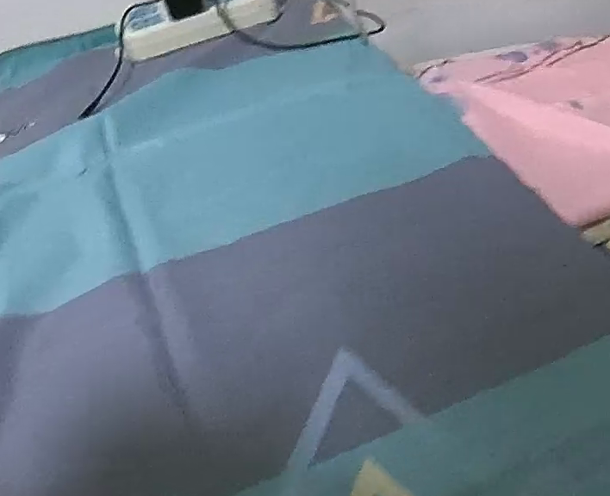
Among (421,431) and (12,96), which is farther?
(12,96)

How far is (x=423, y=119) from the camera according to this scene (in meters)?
0.466

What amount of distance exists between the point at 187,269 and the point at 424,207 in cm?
14.6

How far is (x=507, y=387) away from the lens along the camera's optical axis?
0.283 m

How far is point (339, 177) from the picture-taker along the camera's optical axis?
420mm

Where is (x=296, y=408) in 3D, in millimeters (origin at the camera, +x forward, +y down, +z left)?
(288, 73, 4)

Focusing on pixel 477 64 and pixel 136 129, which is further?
pixel 477 64

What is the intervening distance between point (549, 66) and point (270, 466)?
611 millimetres

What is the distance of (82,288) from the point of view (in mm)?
369

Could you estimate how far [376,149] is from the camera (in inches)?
17.33

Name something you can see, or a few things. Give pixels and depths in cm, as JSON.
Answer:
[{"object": "power strip", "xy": [194, 13], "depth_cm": 60.2}]

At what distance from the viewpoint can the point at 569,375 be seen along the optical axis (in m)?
0.284

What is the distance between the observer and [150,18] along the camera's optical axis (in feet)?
2.048

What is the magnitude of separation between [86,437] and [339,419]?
0.122 m

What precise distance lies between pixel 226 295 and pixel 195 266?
3.4 cm

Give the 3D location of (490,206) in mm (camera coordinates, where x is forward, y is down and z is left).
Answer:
(383, -28, -113)

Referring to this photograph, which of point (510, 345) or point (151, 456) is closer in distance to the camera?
point (151, 456)

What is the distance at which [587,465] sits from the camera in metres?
0.247
